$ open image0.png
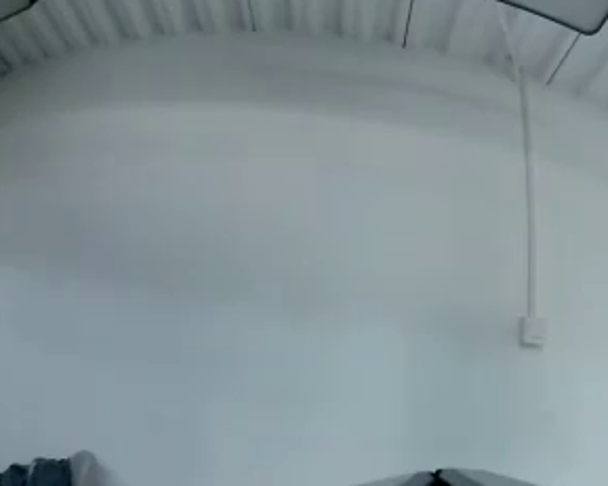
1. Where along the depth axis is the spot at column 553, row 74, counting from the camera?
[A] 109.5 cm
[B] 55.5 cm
A
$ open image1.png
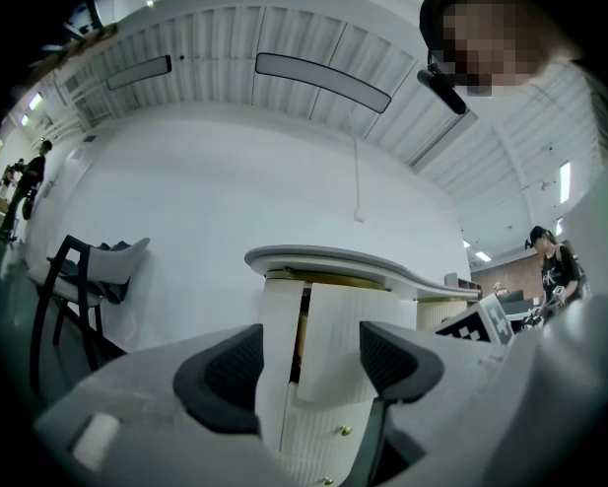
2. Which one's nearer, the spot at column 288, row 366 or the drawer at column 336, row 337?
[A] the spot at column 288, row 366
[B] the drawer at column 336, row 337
B
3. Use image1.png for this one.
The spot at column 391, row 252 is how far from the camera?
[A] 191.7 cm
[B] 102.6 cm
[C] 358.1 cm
B
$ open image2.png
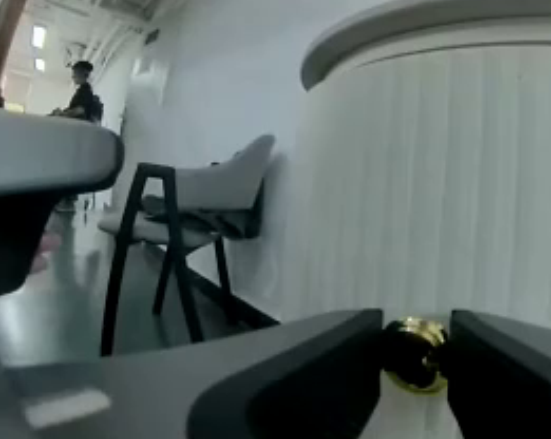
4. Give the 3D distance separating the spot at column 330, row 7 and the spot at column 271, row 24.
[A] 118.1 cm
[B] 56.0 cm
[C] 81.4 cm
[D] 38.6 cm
D
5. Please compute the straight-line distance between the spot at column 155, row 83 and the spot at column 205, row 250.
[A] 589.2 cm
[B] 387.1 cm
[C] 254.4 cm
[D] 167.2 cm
D
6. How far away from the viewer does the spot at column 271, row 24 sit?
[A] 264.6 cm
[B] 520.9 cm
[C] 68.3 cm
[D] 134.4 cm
D
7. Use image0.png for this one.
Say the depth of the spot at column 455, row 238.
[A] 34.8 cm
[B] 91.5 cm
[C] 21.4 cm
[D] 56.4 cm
B
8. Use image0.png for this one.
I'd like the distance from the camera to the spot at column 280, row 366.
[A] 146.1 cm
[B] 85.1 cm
B
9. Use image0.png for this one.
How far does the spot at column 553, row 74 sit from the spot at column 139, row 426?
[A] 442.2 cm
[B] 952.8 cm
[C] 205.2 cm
C
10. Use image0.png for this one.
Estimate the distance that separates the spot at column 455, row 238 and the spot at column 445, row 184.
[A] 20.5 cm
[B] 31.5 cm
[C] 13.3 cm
A
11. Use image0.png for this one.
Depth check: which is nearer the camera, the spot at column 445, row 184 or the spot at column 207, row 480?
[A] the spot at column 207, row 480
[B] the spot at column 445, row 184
A
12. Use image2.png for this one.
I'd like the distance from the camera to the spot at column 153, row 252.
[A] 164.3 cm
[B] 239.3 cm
B
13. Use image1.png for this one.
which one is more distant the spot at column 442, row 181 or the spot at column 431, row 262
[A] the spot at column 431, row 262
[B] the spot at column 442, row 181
B
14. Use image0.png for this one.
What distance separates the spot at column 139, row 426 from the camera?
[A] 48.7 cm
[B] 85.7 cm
B
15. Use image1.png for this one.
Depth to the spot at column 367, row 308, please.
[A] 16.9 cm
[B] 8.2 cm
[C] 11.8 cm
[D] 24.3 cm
A
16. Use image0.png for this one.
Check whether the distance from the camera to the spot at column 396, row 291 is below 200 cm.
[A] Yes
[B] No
A
